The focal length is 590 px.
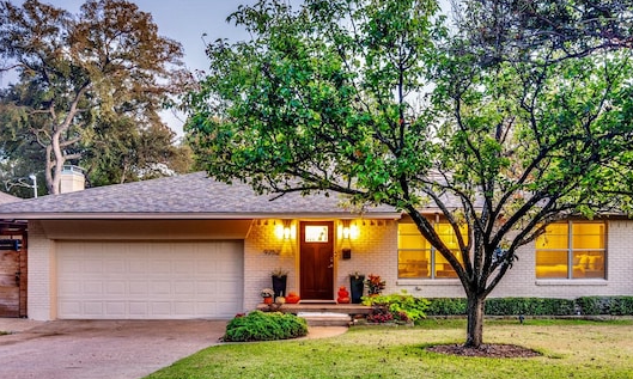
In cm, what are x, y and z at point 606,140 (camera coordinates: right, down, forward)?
(369, -62, 751)

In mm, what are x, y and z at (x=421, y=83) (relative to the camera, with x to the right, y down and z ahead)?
(1545, -1560, 8690)

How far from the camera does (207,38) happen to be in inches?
366

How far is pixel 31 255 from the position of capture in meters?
14.4

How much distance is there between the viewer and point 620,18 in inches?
285

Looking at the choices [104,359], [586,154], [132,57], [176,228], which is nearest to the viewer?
[586,154]

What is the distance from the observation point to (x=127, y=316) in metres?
14.6

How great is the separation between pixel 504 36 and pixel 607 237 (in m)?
9.33

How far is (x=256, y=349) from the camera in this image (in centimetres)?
969

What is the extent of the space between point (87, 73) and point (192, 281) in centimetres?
2089

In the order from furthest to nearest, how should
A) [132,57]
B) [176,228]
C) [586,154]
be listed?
[132,57] → [176,228] → [586,154]

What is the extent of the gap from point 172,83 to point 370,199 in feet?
95.3

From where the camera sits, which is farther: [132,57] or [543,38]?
[132,57]

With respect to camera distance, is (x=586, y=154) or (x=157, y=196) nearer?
(x=586, y=154)

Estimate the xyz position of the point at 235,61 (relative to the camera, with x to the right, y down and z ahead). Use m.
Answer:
(-1.21, -1.90, 8.84)

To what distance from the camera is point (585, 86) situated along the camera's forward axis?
8105 millimetres

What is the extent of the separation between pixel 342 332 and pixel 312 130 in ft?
17.6

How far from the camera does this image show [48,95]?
31.5 meters

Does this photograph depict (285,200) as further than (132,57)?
No

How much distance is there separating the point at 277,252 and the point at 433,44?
763cm

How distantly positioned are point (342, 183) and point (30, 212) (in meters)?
7.15

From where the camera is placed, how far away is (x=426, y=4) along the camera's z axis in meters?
8.37

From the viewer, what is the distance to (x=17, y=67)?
30.7m
